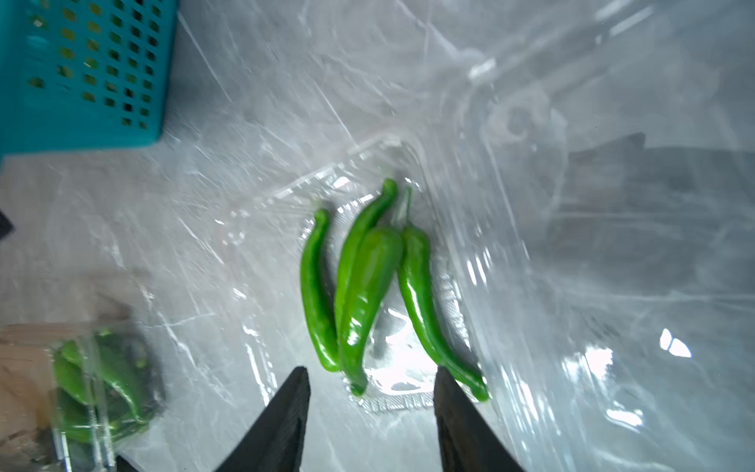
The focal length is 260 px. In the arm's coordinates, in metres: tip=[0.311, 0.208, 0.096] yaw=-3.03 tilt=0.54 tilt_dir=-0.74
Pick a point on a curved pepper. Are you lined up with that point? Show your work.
Curved pepper: at (368, 218)
Going straight down, the gripper lands at: (411, 317)
Offset right in the picture ~ -0.028 m
Offset up in the picture ~ 0.052 m
Picture right, in the arm's axes = (cos(yaw), sin(yaw)) = (cos(-3.03), sin(-3.03)) = (-0.994, -0.111)
Picture up, in the arm's axes = (-sin(yaw), cos(yaw)) = (0.111, -0.994)
Move = offset right * picture right + offset up * picture up = -0.028 * (-0.994, -0.111) + 0.052 * (0.111, -0.994) = (0.034, -0.049) m
Target = tip + move = (0.311, 0.208) + (0.034, -0.049) = (0.345, 0.159) m
Length of the move = sqrt(0.034**2 + (-0.049)**2) = 0.060 m
Lined up (within 0.02 m)? 0.060 >= 0.02, so no
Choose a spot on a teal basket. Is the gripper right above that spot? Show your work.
Teal basket: at (85, 53)
Going straight down, the gripper lands at: (411, 317)
Offset right in the picture ~ -0.215 m
Offset up in the picture ~ 0.154 m
Picture right, in the arm's axes = (cos(yaw), sin(yaw)) = (cos(-3.03), sin(-3.03)) = (-0.994, -0.111)
Picture up, in the arm's axes = (-sin(yaw), cos(yaw)) = (0.111, -0.994)
Move = offset right * picture right + offset up * picture up = -0.215 * (-0.994, -0.111) + 0.154 * (0.111, -0.994) = (0.231, -0.129) m
Target = tip + move = (0.311, 0.208) + (0.231, -0.129) = (0.542, 0.079) m
Length of the move = sqrt(0.231**2 + (-0.129)**2) = 0.265 m
Lined up (within 0.02 m)? 0.265 >= 0.02, so no
